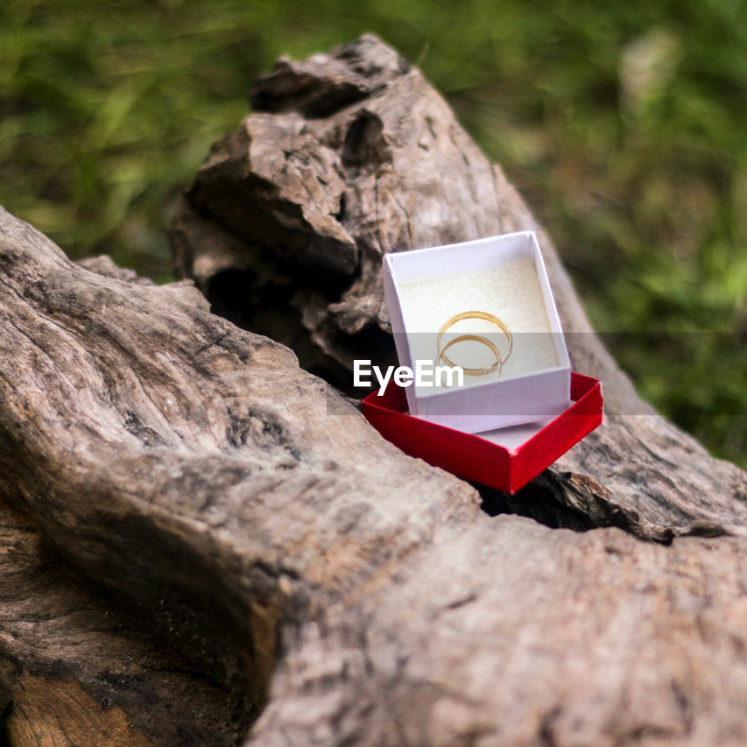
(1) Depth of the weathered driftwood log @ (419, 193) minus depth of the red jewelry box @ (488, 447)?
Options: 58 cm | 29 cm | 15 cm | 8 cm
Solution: 8 cm
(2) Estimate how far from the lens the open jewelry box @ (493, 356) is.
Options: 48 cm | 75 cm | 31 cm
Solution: 31 cm
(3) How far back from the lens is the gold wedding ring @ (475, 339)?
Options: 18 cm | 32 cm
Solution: 32 cm
